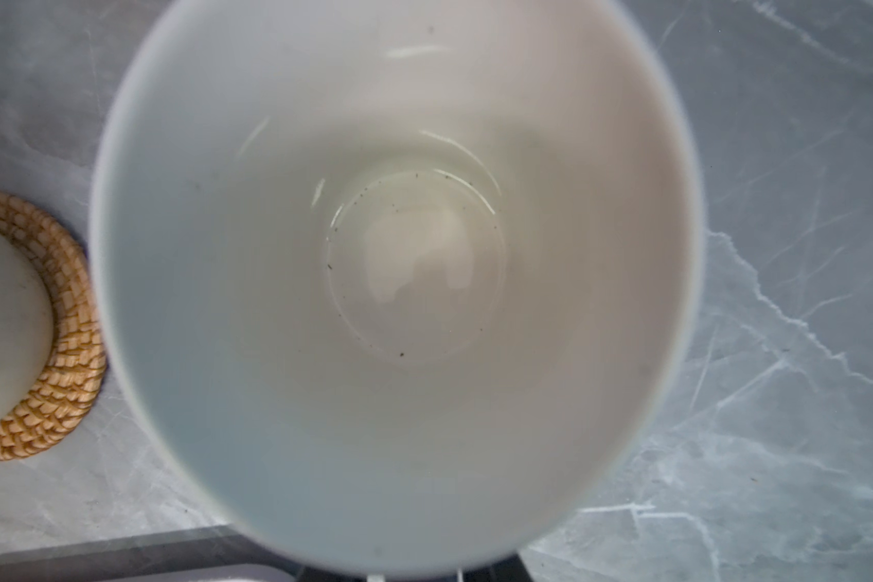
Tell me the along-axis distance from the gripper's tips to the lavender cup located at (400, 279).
5.7 cm
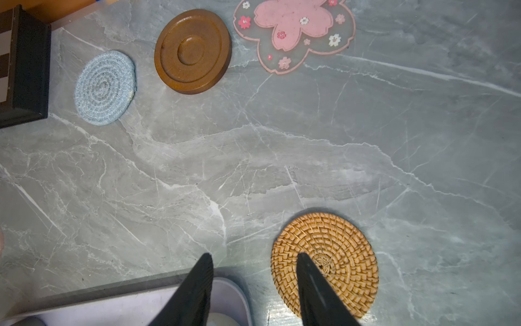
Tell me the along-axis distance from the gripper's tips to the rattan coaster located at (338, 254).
7.0 cm
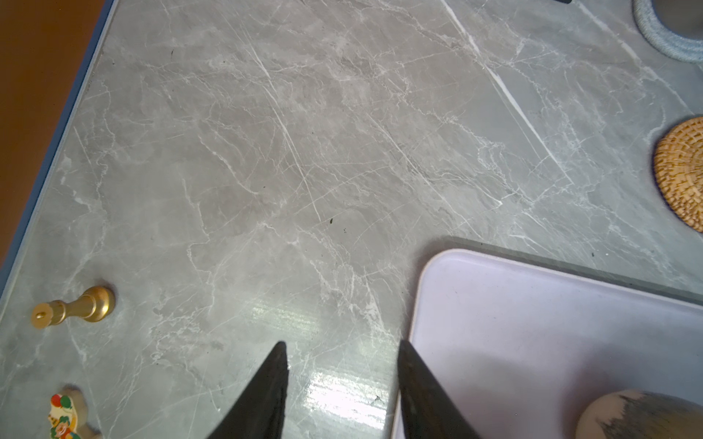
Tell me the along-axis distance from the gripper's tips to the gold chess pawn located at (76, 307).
8.8 cm
